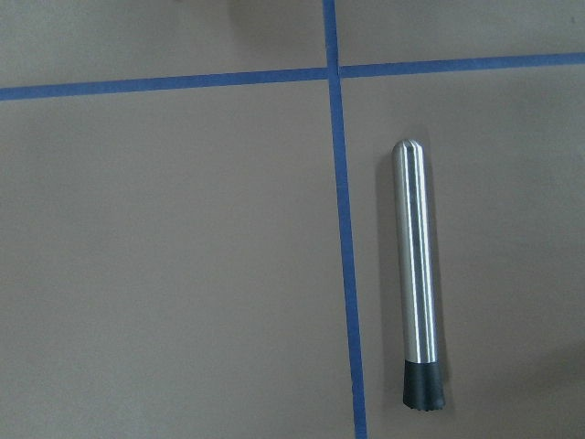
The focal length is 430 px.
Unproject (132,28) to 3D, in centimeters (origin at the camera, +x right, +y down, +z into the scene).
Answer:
(-12.9, -15.6, 34.2)

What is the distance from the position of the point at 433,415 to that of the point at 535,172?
219 millimetres

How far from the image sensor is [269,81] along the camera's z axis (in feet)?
1.135

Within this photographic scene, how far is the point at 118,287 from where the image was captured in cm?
34.1

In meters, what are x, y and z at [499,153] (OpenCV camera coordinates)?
(0.172, -0.057, 0.353)

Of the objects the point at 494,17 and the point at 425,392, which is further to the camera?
the point at 494,17

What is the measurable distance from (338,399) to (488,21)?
1.103 ft

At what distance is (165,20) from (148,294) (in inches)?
8.72

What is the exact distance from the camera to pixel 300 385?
346 millimetres

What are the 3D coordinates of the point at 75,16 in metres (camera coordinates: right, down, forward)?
(-0.175, -0.166, 0.340)

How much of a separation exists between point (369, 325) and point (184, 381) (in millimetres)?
157

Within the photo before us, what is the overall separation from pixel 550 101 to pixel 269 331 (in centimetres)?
30.2

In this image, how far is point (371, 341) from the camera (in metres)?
0.348

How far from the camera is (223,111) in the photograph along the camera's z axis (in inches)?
13.56

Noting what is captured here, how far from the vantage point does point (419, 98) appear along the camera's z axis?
0.351 meters

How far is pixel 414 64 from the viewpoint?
1.150ft

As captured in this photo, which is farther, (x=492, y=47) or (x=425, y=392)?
(x=492, y=47)

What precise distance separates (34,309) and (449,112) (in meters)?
0.372

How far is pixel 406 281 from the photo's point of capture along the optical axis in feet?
1.110

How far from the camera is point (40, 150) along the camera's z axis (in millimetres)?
339
